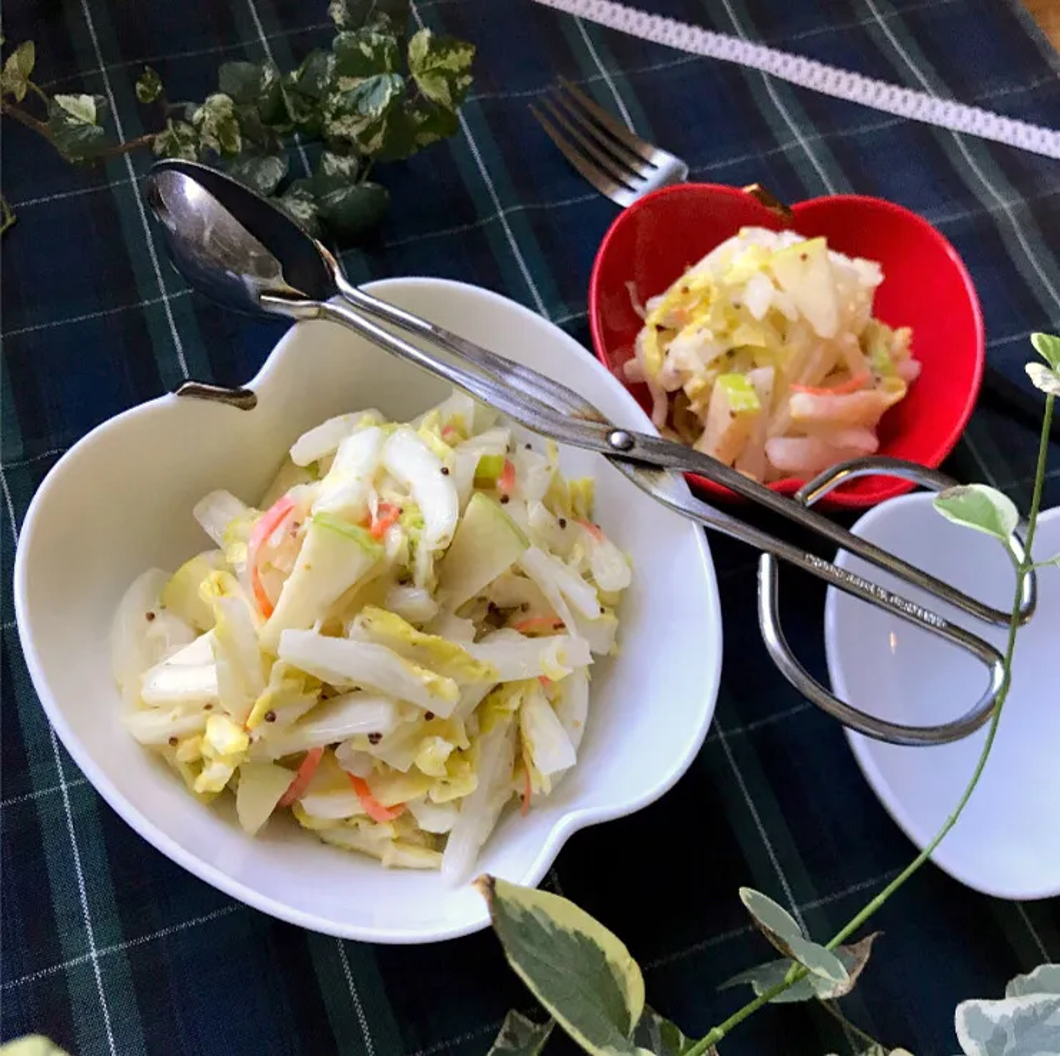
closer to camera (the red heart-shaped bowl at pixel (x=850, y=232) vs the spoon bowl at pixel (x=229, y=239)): spoon bowl
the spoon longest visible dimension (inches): 9.4
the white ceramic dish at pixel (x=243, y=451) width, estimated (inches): 6.5
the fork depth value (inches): 18.6
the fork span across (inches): 0.8
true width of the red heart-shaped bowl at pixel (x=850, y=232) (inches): 4.5
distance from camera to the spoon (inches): 14.1
